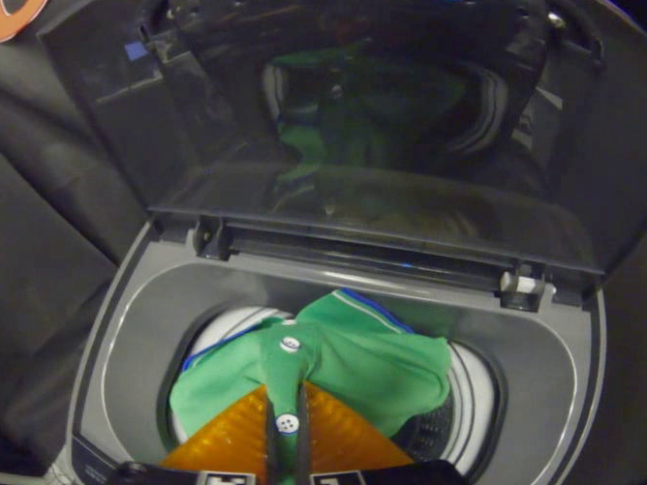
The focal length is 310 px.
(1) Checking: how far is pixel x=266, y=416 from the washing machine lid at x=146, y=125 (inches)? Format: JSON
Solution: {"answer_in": 8.0}
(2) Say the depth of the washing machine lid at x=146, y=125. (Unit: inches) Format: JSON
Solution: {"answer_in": 6.6}
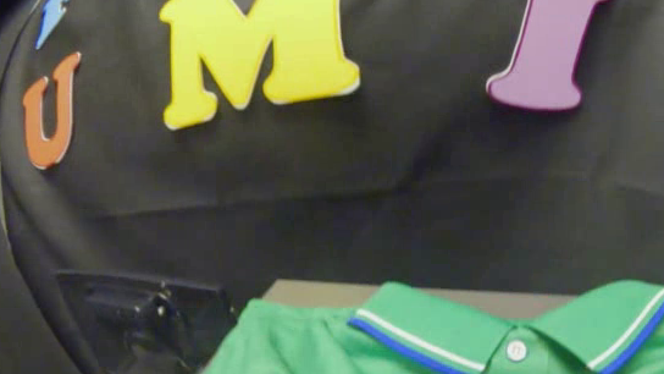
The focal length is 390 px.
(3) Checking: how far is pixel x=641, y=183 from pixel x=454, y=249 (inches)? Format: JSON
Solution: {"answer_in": 12.8}
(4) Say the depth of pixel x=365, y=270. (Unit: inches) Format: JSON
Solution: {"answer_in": 26.3}
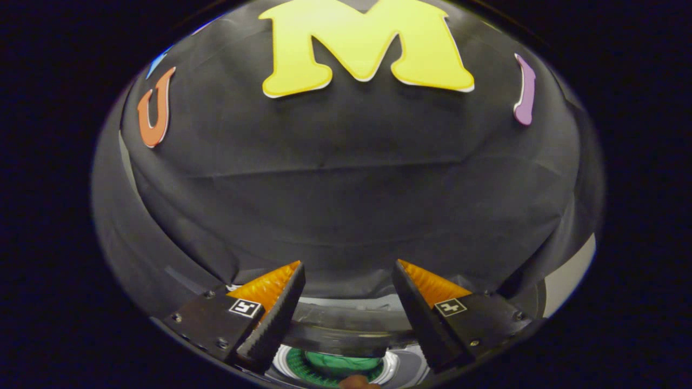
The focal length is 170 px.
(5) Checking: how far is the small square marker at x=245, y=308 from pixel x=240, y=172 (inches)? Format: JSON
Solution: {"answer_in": 14.5}
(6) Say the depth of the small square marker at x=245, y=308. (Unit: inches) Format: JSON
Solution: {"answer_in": 2.4}
